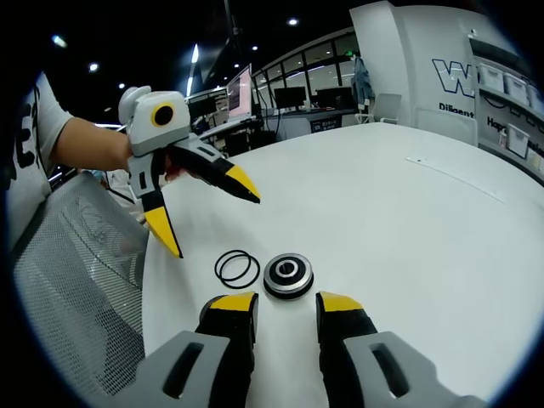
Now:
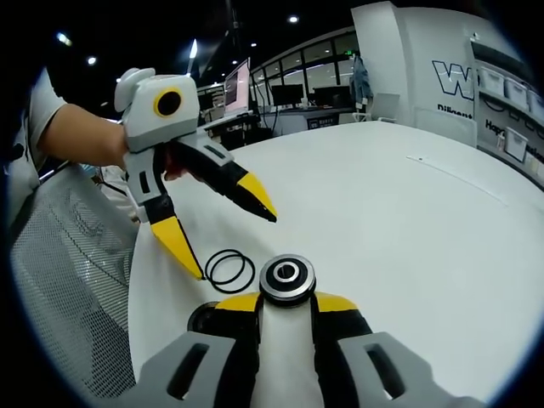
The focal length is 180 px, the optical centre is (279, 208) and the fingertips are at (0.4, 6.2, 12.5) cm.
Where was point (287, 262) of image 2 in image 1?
[288, 260]
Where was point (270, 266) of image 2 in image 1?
[273, 264]
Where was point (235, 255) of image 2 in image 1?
[242, 255]
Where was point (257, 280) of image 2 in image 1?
[261, 277]
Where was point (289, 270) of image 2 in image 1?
[289, 267]
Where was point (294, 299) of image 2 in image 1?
[293, 292]
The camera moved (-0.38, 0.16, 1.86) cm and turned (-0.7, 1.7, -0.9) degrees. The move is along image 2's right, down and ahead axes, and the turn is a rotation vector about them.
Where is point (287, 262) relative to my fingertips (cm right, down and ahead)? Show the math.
Same point in image 1: (288, 260)
Lens distortion: small
With the camera's turn undone = (288, 260) rotated by (0.7, -1.7, 0.9) degrees = (282, 258)
Shift in x = 282 - 287 = -5 px, too small to triangulate
Estimated depth: about 13.6 cm
Right of the camera = (x - centre x) * depth / focal length = (287 - 279) * 13.6 / 180 = 0.6 cm
Down from the camera = (y - centre y) * depth / focal length = (262 - 208) * 13.6 / 180 = 4.1 cm
From the fingertips = (right, down, depth) - fingertips = (0.6, 4.1, 13.6) - (0.4, 6.2, 12.5) = (0.2, -2.1, 1.1) cm
Would closing now pinch that exact spot? no
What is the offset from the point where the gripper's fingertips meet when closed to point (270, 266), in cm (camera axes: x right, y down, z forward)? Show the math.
Same point in image 1: (273, 264)
Lens distortion: small
With the camera's turn undone = (273, 264) rotated by (0.7, -1.7, 0.9) degrees = (267, 262)
Shift in y = 262 - 266 = -4 px, too small to triangulate
Estimated depth: about 13.7 cm
Right of the camera: about -0.7 cm
Down from the camera: about 4.6 cm
From the fingertips = (right, down, depth) - fingertips = (-0.7, 4.6, 13.7) - (0.4, 6.2, 12.5) = (-1.1, -1.6, 1.2) cm
Would closing now pinch that exact spot? maybe
